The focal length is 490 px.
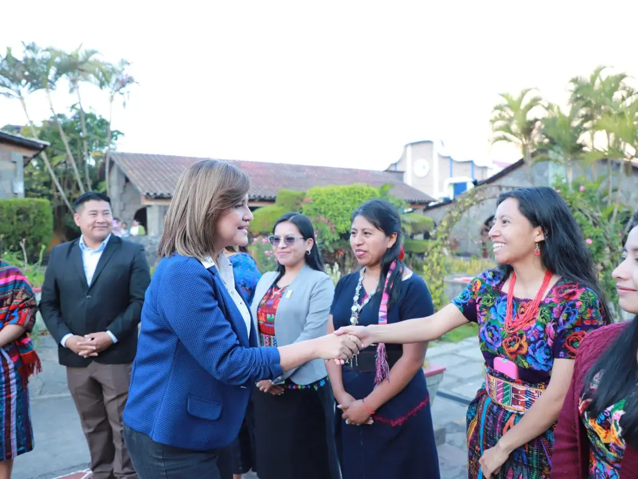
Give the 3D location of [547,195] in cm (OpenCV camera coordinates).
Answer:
(102, -20, 219)

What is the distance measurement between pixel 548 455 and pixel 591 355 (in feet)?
1.91

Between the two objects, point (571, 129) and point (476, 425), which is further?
point (571, 129)

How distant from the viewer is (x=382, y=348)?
273 centimetres

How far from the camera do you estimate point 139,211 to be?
69.9ft

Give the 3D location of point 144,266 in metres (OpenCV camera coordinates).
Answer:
(-1.28, 0.20, 3.57)

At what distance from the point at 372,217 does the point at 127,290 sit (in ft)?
6.18

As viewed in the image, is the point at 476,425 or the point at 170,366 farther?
the point at 476,425

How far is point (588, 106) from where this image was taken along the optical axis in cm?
1441

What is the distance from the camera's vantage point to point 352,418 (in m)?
2.71

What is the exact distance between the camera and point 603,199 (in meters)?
12.4

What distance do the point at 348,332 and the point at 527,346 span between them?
81cm

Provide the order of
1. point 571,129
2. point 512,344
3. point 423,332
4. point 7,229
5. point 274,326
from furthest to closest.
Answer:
point 571,129 → point 7,229 → point 274,326 → point 423,332 → point 512,344

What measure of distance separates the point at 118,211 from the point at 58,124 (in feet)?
18.0

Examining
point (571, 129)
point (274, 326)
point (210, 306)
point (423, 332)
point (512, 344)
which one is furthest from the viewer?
point (571, 129)

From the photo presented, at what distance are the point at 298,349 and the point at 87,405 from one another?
2276 millimetres

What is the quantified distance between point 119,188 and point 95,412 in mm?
16660

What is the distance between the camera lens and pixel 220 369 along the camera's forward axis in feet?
5.59

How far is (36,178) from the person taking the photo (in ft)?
66.8

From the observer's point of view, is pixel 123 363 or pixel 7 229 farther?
pixel 7 229

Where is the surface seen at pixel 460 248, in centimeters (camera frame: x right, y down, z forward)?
(542, 36, 1891)

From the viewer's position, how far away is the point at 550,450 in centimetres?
201

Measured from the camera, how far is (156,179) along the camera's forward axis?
17.1m
